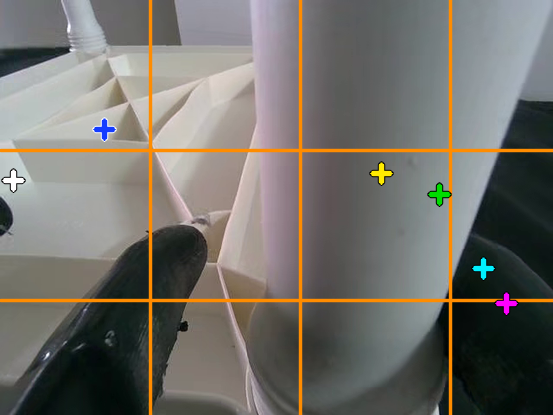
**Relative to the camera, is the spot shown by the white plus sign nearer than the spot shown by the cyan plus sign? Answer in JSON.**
{"value": false}

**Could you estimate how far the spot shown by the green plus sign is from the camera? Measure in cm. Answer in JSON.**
{"value_cm": 5.2}

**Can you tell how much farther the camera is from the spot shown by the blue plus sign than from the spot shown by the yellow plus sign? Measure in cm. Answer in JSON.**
{"value_cm": 24.1}

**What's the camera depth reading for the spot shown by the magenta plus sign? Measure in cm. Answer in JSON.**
{"value_cm": 6.1}

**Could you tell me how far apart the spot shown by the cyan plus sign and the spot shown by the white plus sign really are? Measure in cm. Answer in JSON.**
{"value_cm": 29.3}

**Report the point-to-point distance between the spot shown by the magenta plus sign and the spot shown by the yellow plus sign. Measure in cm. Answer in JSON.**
{"value_cm": 3.6}

